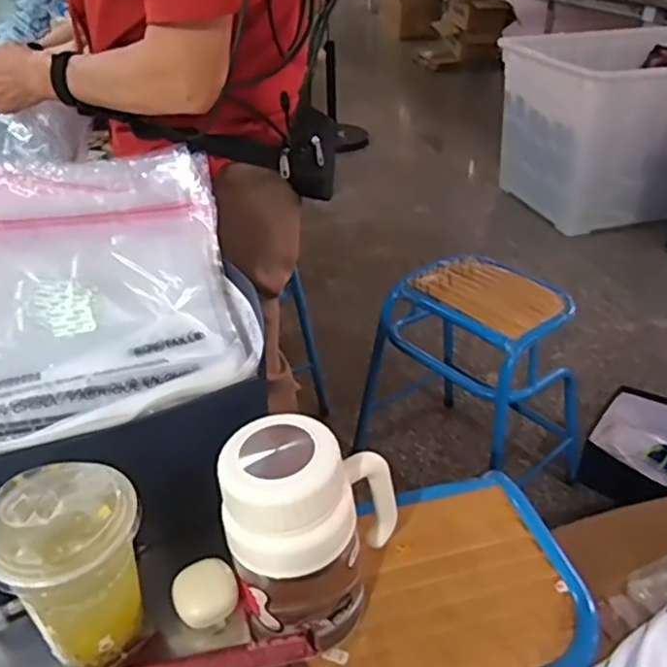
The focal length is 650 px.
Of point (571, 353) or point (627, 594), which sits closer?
point (627, 594)

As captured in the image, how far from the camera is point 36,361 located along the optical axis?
1.991ft

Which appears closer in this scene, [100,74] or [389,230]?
[100,74]

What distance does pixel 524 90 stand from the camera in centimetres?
242.5

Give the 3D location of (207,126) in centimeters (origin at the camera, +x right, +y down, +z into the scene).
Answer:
(-14.5, -23.8, 73.3)

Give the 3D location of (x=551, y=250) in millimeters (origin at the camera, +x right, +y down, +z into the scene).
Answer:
(807, -306, 2377)

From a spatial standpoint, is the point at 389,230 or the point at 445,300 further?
the point at 389,230

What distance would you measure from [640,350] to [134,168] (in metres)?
1.60

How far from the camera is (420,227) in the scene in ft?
7.90

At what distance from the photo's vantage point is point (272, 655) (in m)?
0.46

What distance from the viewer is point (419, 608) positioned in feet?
1.82

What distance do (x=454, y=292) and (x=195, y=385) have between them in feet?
2.79

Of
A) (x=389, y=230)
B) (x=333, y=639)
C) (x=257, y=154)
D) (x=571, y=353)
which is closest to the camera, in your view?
(x=333, y=639)

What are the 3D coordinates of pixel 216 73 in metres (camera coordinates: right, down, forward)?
(-0.120, -0.265, 0.646)

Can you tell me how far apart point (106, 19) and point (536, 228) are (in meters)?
2.13

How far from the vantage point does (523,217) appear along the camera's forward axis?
261.5cm

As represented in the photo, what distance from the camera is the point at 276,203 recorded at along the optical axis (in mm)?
875

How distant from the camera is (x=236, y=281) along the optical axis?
0.68 meters

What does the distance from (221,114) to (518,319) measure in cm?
68.4

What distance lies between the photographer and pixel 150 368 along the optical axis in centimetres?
58.2

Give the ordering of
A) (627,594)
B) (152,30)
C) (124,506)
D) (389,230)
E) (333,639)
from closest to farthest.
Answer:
(124,506) → (333,639) → (152,30) → (627,594) → (389,230)

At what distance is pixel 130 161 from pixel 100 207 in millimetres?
83

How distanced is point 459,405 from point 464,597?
1153 mm
